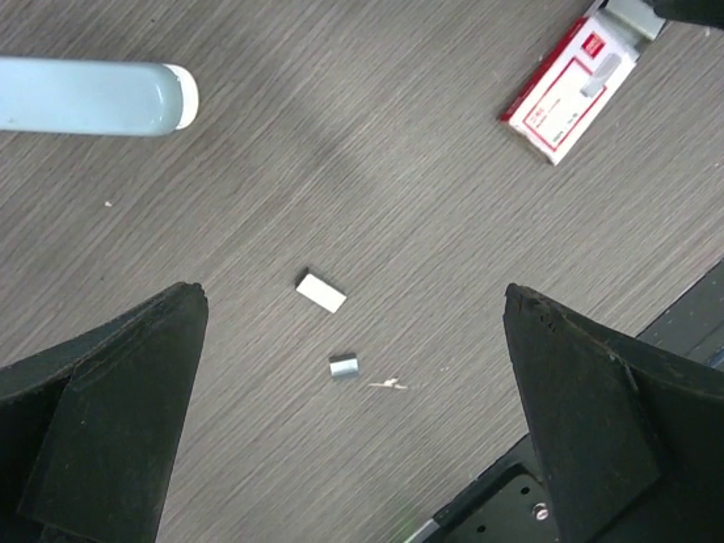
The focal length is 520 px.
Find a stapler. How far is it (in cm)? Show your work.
Location: (68, 95)
Edges: (69, 132), (72, 60)
Size in pixels = √((72 - 69)² + (132 - 60)²) = 72 px
Physical size ≈ 2.7 cm
Distance from the camera = focal length × physical size / size in pixels = 520 × 2.7 / 72 = 19.5 cm
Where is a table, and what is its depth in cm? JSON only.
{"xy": [377, 110], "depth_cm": 26.6}
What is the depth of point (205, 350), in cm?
28.5
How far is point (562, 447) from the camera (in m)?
0.11
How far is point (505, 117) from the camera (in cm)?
27.2
